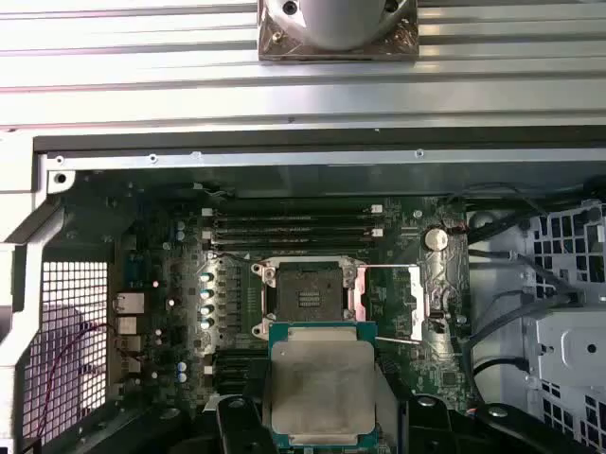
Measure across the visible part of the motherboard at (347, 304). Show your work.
Physical size ≈ 28.2 cm
Endpoints: (145, 304), (468, 304)
Apparent size = 468 - 145 = 323 px
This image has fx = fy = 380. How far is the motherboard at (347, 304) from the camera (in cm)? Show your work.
Depth = focal length · physical size / apparent size = 380 · 28.2 / 323 = 33.2 cm
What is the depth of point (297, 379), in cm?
15.4
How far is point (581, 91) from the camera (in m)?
0.366
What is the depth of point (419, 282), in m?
0.334
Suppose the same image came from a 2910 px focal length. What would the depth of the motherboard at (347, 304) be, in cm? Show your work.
Depth = focal length · physical size / apparent size = 2910 · 28.2 / 323 = 254.1 cm
